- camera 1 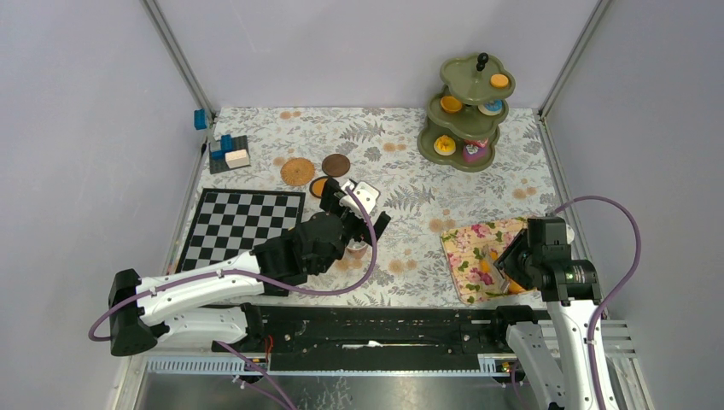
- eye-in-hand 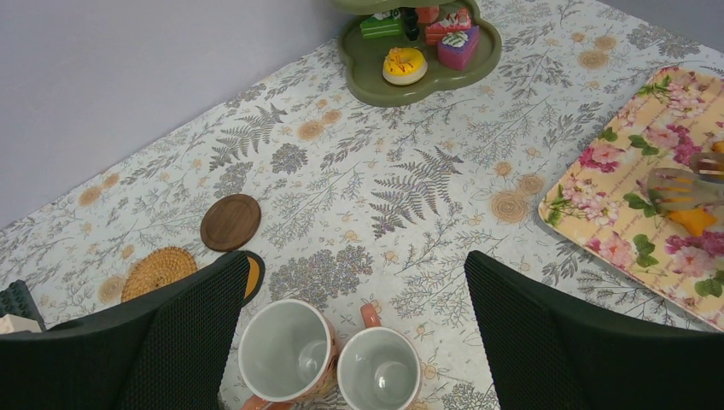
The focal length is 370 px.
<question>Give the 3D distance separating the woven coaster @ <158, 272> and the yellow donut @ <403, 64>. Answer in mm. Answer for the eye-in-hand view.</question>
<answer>457 mm</answer>
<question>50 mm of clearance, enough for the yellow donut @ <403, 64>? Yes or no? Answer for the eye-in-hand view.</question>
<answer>no</answer>
